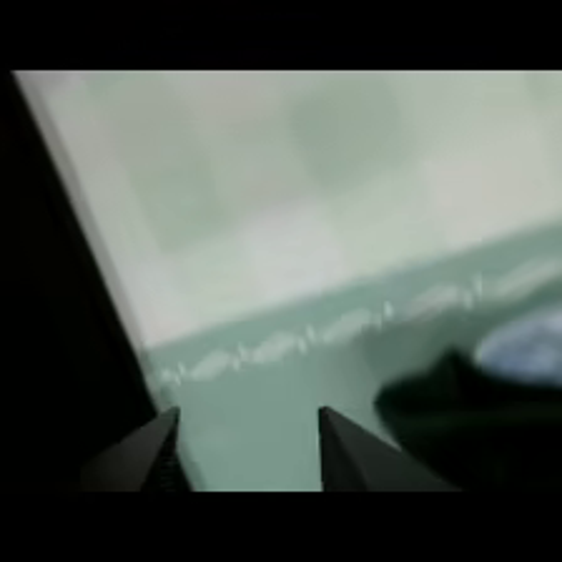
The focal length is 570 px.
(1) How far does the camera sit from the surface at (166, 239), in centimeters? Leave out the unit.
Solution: 26.9
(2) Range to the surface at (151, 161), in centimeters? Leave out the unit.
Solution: 25.9
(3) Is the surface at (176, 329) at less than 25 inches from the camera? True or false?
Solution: true
